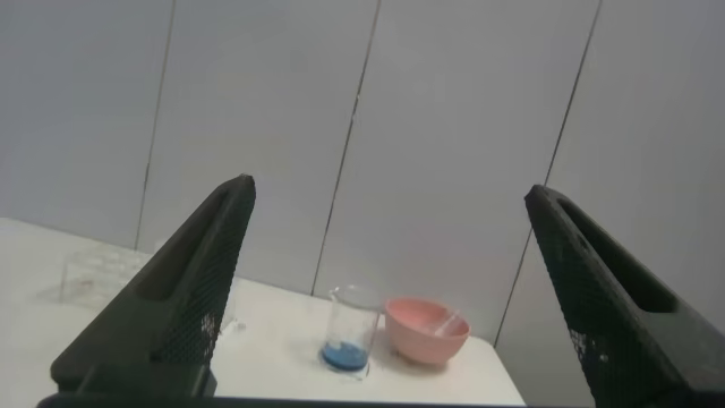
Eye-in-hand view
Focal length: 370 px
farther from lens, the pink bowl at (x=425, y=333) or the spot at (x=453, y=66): spot at (x=453, y=66)
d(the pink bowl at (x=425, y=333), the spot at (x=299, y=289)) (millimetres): 321
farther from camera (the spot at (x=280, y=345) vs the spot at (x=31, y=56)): spot at (x=31, y=56)
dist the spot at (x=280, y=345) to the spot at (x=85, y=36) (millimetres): 731
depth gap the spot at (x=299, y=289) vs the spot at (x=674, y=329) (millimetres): 713
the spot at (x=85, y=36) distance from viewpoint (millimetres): 741
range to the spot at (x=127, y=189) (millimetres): 782
